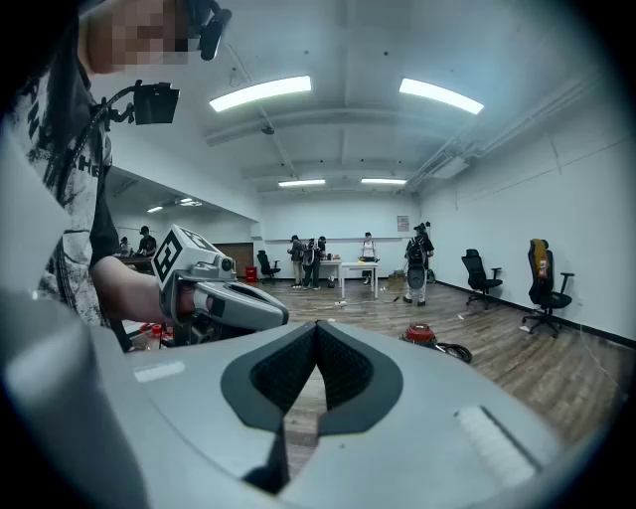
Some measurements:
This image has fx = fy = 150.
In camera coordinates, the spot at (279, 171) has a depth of 3.84 meters.
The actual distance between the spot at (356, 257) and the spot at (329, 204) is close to 2.08 meters.
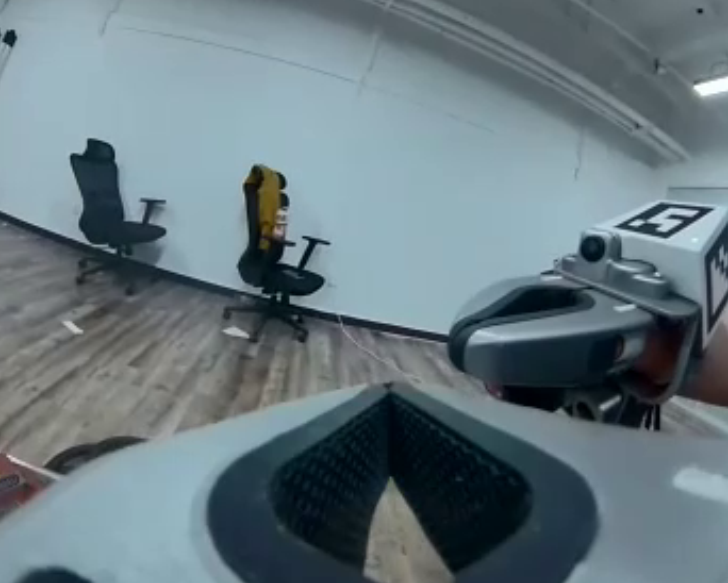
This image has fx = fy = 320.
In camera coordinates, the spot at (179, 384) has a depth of 1.50 meters.
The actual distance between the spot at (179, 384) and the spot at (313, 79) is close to 2.50 meters.
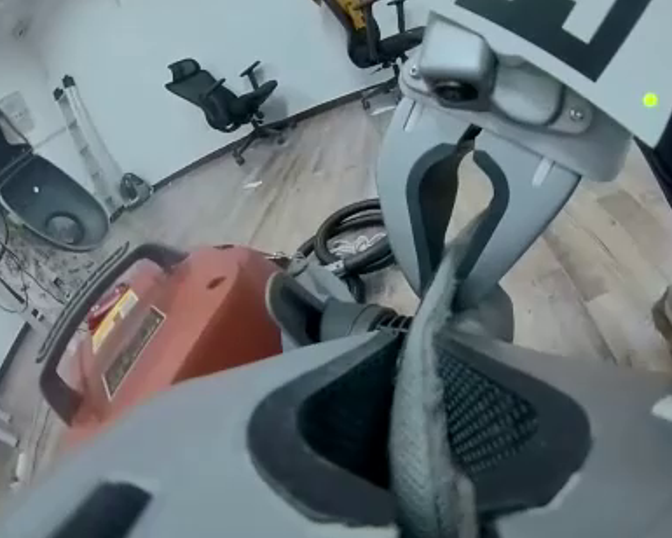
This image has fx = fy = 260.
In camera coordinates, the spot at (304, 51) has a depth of 1.87 meters.
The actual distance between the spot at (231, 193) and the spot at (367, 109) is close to 1.18 meters.
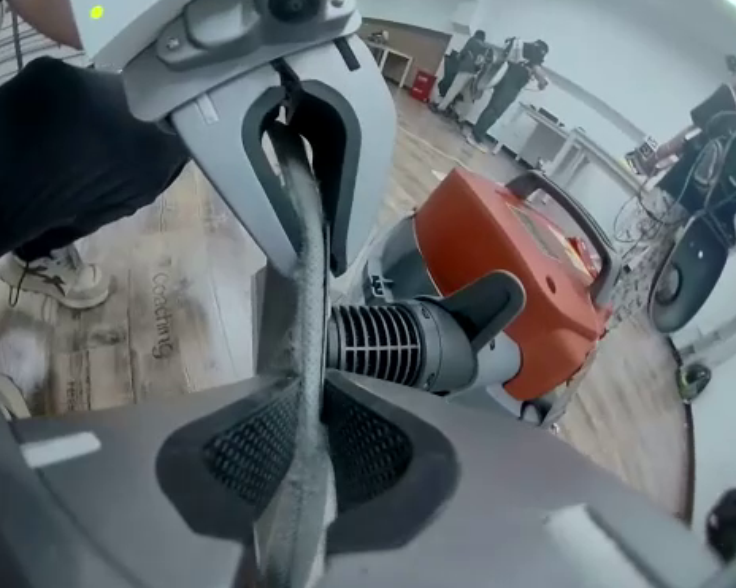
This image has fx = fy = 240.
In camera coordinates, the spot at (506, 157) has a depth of 3.07 meters.
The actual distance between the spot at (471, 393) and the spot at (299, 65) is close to 0.23 meters.
